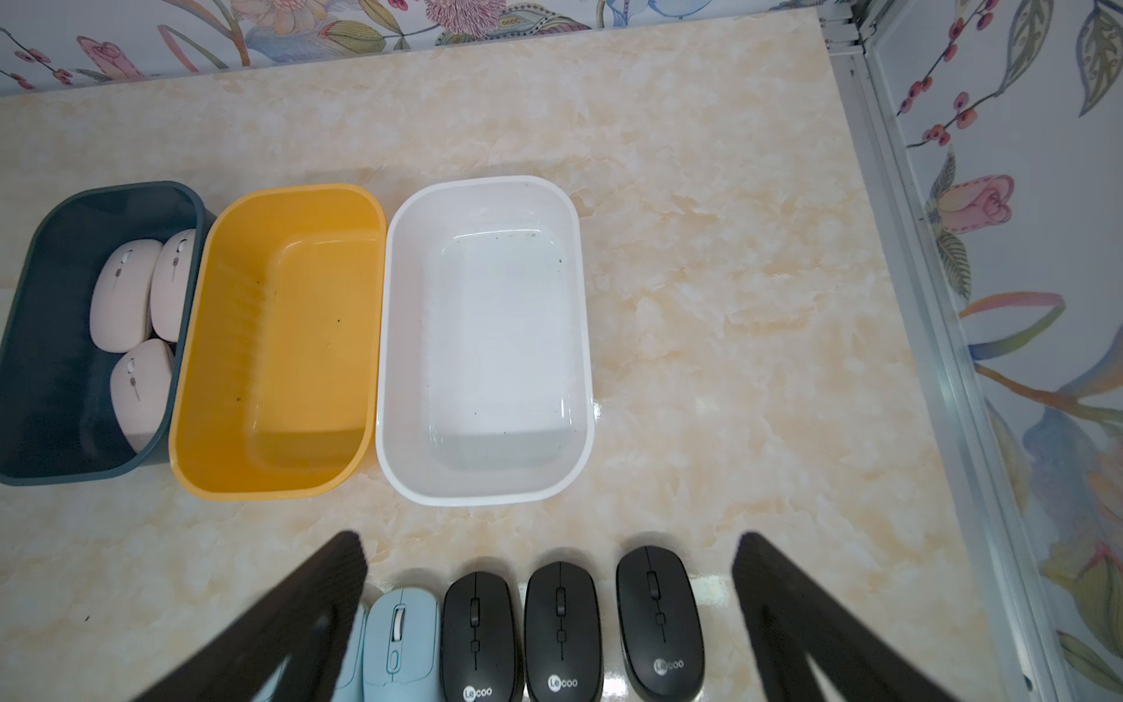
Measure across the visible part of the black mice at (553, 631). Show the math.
Actual size ≈ 5.5 cm
Opposite edges: (524, 633), (600, 630)
Size in the image = √((600 − 524)² + (633 − 630)²) = 76 px
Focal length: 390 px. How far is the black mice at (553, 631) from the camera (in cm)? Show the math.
Depth = focal length × actual size / size in the image = 390 × 5.5 / 76 = 28.2 cm
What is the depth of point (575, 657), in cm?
27.9
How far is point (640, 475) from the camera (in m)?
0.334
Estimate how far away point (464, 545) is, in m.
0.330
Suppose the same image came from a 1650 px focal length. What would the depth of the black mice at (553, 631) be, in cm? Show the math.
Depth = focal length × actual size / size in the image = 1650 × 5.5 / 76 = 119.4 cm
